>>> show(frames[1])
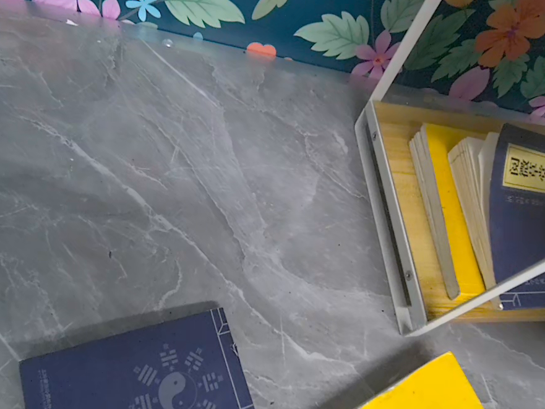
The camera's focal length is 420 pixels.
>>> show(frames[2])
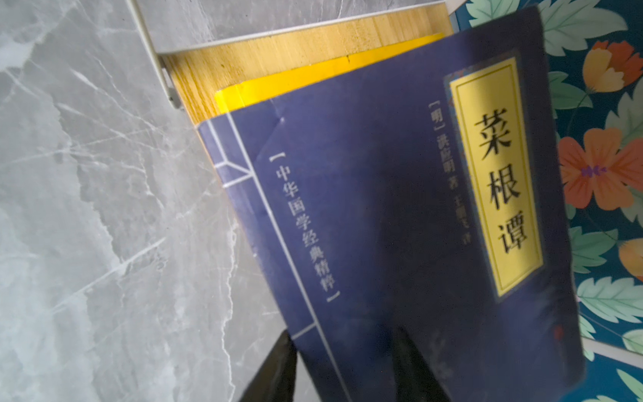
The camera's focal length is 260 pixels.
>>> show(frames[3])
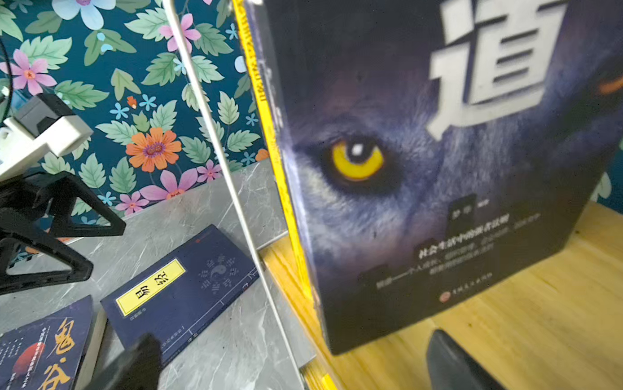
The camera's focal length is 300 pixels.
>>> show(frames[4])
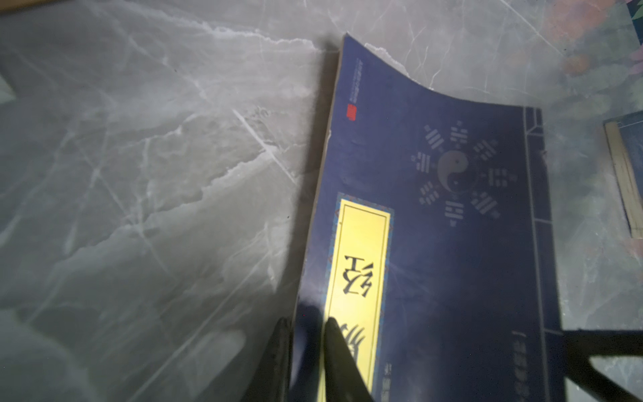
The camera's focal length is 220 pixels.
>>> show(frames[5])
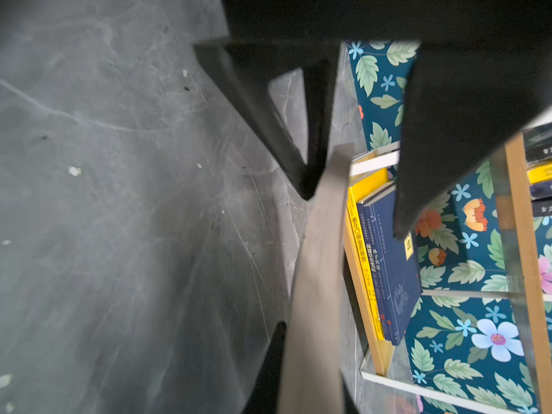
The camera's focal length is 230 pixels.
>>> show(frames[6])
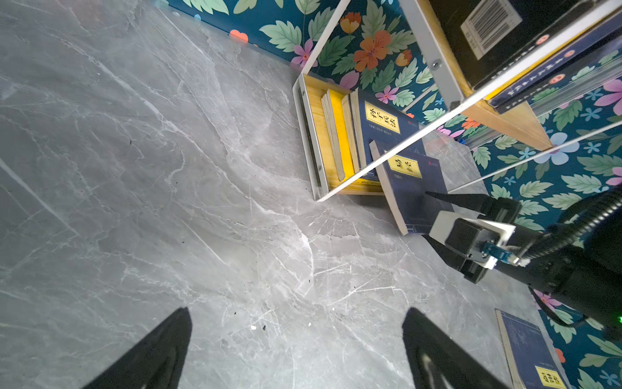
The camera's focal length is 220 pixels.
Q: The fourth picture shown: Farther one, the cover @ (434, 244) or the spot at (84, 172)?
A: the cover @ (434, 244)
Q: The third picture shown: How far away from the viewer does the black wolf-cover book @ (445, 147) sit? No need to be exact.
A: 109 millimeters
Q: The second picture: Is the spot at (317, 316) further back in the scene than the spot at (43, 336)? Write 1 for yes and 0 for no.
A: 0
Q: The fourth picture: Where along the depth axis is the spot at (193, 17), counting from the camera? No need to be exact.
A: 82 millimeters
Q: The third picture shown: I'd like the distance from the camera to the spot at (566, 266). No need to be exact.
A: 183 millimeters
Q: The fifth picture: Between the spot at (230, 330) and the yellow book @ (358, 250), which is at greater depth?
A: the yellow book @ (358, 250)
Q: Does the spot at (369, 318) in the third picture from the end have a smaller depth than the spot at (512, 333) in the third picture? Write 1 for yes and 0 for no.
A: 1
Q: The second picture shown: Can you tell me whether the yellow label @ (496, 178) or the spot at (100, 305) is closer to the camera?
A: the yellow label @ (496, 178)
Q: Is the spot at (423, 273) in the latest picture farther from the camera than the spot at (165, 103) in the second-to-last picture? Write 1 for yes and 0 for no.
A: 1
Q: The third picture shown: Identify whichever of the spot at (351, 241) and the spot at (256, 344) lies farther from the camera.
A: the spot at (256, 344)
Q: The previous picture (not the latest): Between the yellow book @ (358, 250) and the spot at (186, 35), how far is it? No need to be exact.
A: 281 millimeters
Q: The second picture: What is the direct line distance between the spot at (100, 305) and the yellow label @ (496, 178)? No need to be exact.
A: 193 millimeters
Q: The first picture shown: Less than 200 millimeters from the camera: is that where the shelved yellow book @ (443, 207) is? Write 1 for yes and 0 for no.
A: 0
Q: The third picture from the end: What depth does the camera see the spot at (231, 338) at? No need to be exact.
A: 79 millimeters
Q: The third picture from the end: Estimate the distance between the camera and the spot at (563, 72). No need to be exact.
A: 203 millimeters
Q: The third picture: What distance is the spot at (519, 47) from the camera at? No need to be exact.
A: 97 millimeters
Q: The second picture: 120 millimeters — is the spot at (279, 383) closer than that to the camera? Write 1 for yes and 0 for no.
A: 1
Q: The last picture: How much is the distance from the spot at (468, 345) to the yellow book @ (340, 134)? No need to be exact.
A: 424 millimeters
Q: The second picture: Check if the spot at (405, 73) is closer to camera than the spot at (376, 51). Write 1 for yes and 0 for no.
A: 1
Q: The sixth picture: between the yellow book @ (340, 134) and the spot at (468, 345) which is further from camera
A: the spot at (468, 345)
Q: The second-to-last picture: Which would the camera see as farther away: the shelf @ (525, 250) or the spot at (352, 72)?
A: the spot at (352, 72)
